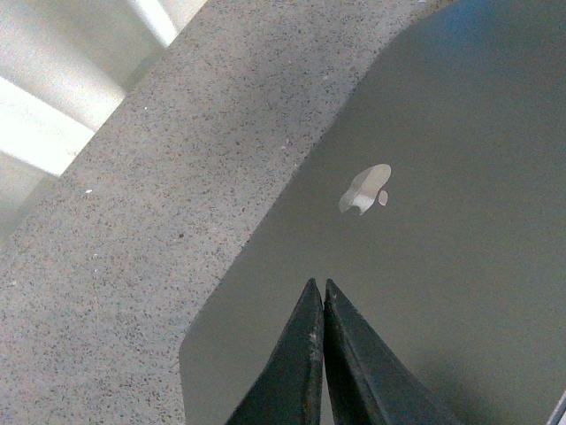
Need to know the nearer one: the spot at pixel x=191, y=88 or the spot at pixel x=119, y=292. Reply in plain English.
In the depth comparison of the spot at pixel x=191, y=88 and the spot at pixel x=119, y=292, the closer one is the spot at pixel x=119, y=292.

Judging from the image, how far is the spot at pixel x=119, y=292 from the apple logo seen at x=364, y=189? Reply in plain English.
The vector from the spot at pixel x=119, y=292 to the apple logo seen at x=364, y=189 has a length of 21.6 cm.

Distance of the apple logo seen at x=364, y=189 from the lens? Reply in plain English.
From the viewpoint of this photo, the apple logo seen at x=364, y=189 is 25.7 cm away.

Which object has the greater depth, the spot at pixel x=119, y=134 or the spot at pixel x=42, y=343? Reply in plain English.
Of the spot at pixel x=119, y=134 and the spot at pixel x=42, y=343, the one farther from the camera is the spot at pixel x=119, y=134.

